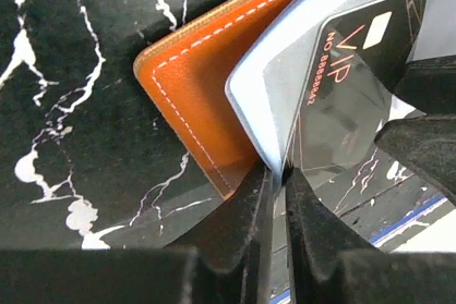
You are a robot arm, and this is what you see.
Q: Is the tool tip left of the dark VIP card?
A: yes
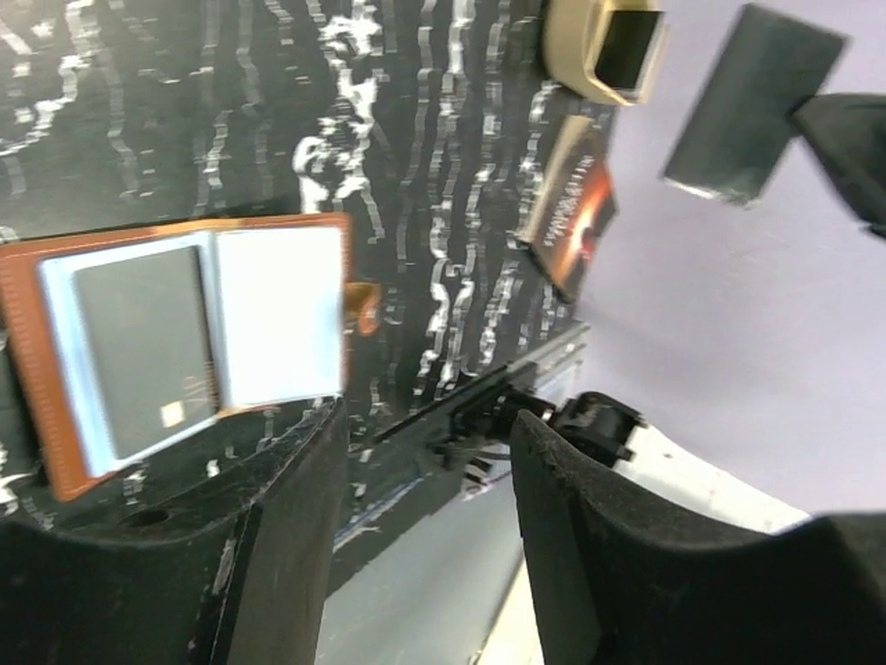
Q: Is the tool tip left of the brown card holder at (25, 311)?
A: no
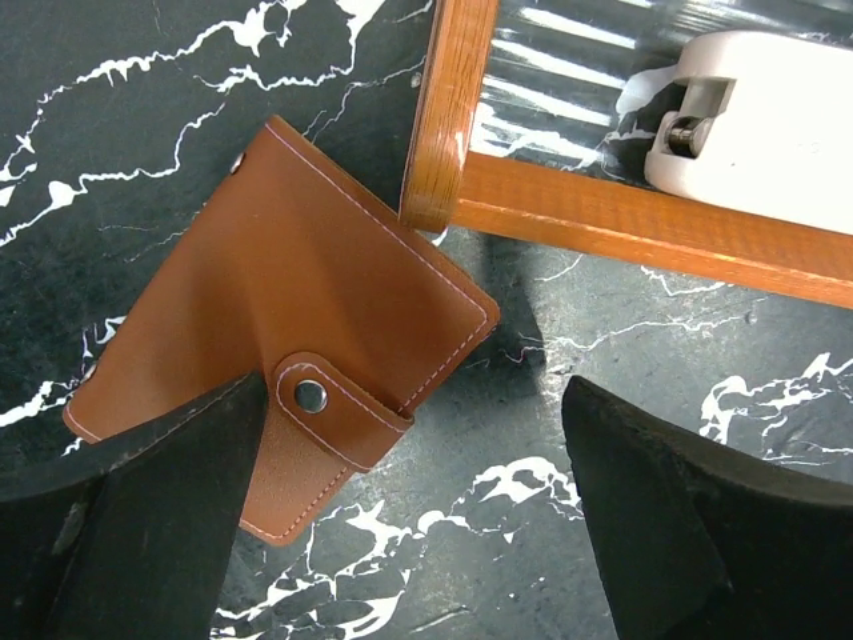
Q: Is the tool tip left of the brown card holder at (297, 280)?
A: no
